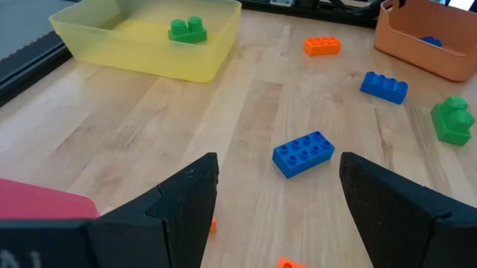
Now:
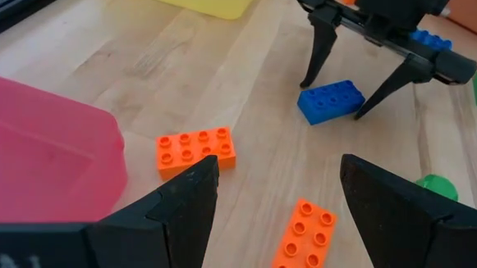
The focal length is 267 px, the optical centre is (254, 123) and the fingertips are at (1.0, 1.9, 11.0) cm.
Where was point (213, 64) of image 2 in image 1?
[190, 127]
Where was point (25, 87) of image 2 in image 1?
[0, 180]
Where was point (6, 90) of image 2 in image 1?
out of view
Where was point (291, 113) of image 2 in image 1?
[267, 169]
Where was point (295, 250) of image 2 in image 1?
out of view
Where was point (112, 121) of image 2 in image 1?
[89, 204]
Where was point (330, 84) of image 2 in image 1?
[301, 137]
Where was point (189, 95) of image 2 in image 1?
[168, 161]
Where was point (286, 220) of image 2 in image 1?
out of view
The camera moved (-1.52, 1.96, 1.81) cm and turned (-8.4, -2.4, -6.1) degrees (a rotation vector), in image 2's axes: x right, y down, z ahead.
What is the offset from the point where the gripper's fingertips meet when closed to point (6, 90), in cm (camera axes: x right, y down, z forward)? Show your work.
Same point in image 1: out of view, so can't triangulate
Estimated depth ≈ 18.6 cm
Right of the camera ≈ -17.5 cm
Down from the camera ≈ -2.3 cm
From the fingertips = (right, down, depth) − fingertips = (-17.5, -2.3, 18.6) − (1.0, 1.9, 11.0) = (-18.5, -4.2, 7.6) cm
If I closed now, would that point be between the fingertips? no
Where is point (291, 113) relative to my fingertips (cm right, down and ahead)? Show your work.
Same point in image 1: (267, 169)
Lens distortion: small
With the camera's turn undone = (267, 169) rotated by (8.4, 2.4, 6.1) degrees = (275, 131)
Disparity in y = 131 − 113 = 18 px
Pixels from centre = 131 − 123 = 8 px
Depth = (focal length × move down − pixels from centre × move ahead) ÷ disparity = (267 × 1.96 − 8 × 1.81) ÷ 18 = (523.32 − 14.48) ÷ 18 = 508.84 ÷ 18 = 28.3 cm
Right of the camera = (x − centre x) × depth ÷ focal length = (291 − 254) × 28.3 ÷ 267 = 3.9 cm
Down from the camera = (y − centre y) × depth ÷ focal length = (113 − 123) × 28.3 ÷ 267 = -1.1 cm
From the fingertips = (right, down, depth) − fingertips = (3.9, -1.1, 28.3) − (1.0, 1.9, 11.0) = (2.9, -3.0, 17.3) cm
If I closed now, would that point be between the fingertips? no
